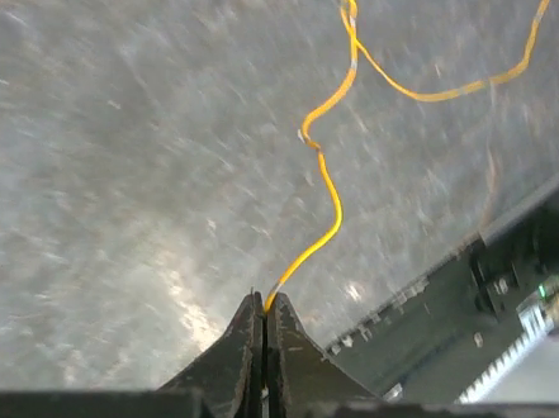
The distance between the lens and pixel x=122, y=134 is 31cm.
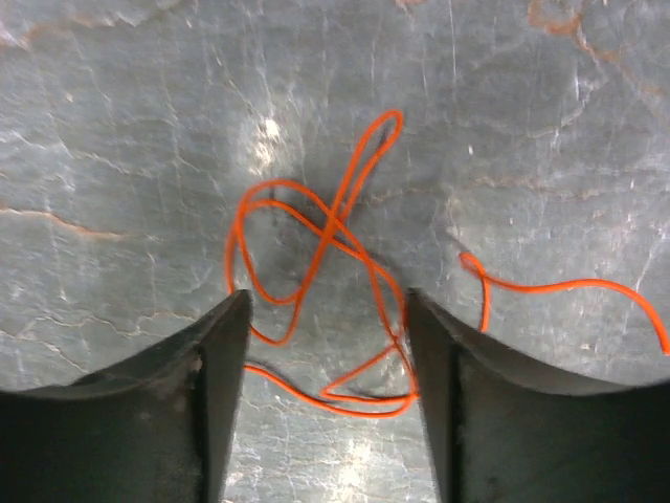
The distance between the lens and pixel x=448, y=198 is 14cm.
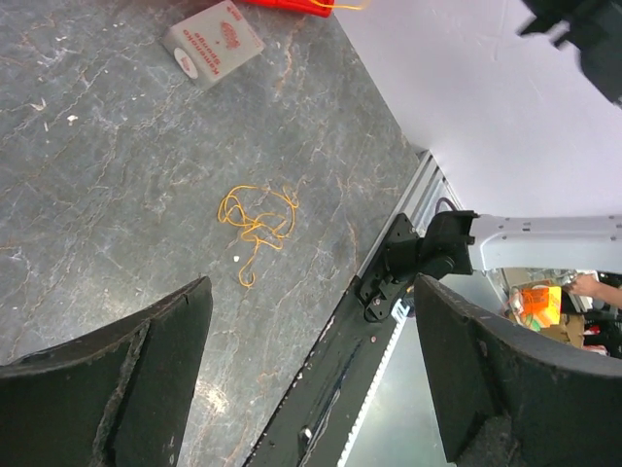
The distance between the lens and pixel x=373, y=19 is 67cm.
